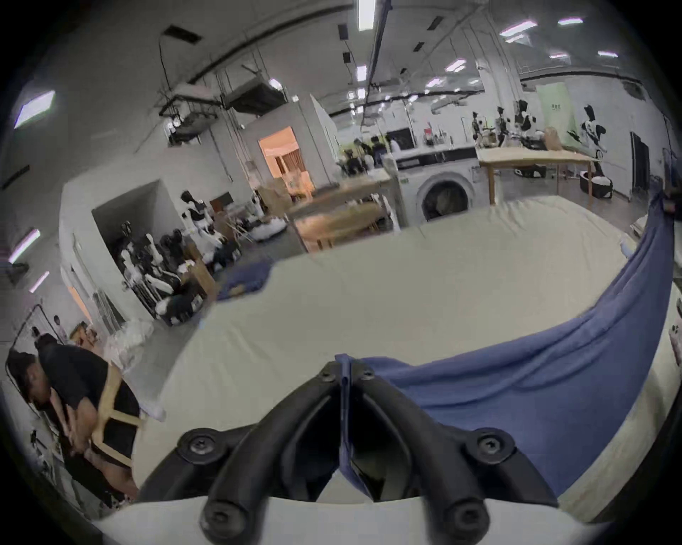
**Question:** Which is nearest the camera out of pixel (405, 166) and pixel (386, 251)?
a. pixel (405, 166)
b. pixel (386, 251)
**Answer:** b.

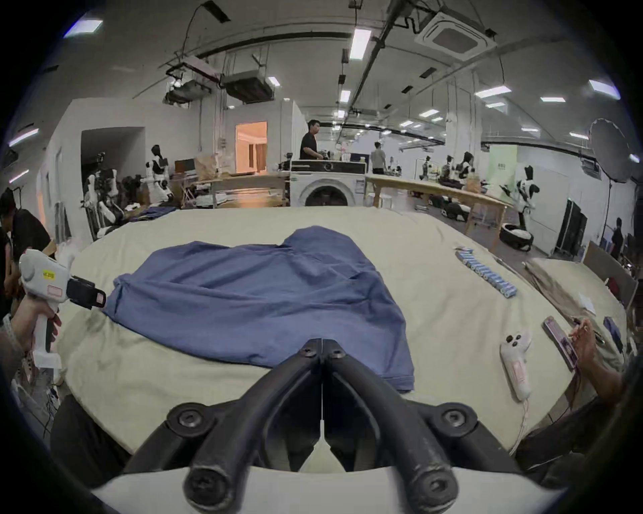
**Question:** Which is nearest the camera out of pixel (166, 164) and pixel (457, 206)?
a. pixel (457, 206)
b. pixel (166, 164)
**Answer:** b.

